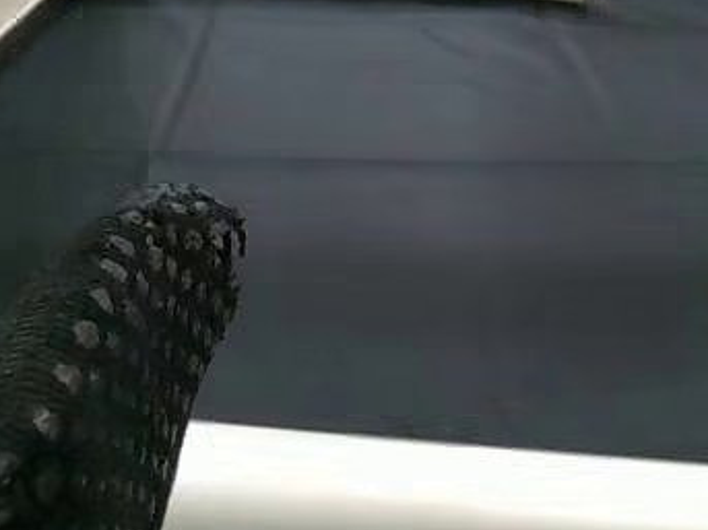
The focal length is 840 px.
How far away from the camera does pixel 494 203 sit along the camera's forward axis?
388 mm

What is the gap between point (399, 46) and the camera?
1.747 ft

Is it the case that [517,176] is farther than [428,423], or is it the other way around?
[517,176]

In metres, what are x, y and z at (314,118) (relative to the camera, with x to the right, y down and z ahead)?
(-0.022, -0.080, 0.451)

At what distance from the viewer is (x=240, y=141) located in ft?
1.400

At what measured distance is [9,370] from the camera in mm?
66

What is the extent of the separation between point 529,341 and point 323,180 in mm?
139

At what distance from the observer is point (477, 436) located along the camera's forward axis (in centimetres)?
27.0

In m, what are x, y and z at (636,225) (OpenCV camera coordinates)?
(0.129, -0.018, 0.376)

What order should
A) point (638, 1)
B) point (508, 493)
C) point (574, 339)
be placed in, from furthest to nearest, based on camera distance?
point (638, 1) > point (574, 339) > point (508, 493)

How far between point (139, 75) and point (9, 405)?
0.445m

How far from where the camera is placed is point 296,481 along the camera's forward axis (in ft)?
0.728

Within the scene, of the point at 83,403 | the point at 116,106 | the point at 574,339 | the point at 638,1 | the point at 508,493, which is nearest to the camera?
the point at 83,403

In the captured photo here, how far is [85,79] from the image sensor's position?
47.1 centimetres

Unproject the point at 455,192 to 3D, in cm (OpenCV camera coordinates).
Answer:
(4.8, -3.5, 39.6)

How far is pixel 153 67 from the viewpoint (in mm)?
491

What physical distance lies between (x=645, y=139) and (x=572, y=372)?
204 millimetres

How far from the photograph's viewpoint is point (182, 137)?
0.427 meters

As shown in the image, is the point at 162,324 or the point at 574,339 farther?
the point at 574,339

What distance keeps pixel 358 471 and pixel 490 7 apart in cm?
45.5

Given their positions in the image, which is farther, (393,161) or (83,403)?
(393,161)

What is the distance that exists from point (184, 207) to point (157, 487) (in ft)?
0.094

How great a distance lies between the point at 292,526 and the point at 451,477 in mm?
42
